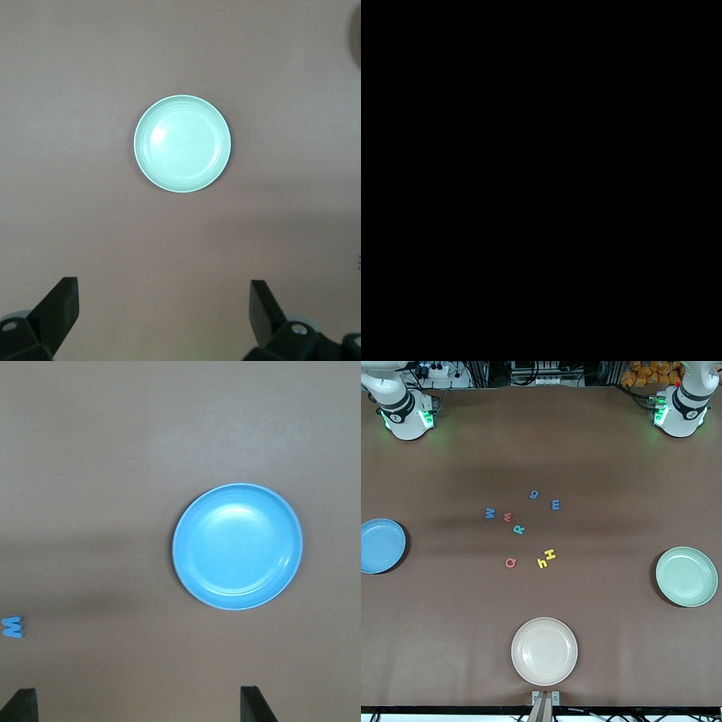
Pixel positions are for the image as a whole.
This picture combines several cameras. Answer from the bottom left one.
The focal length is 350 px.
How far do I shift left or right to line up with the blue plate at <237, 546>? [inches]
My estimate is 5.2 in to the right.
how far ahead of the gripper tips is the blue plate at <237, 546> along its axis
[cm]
38.8 cm more.
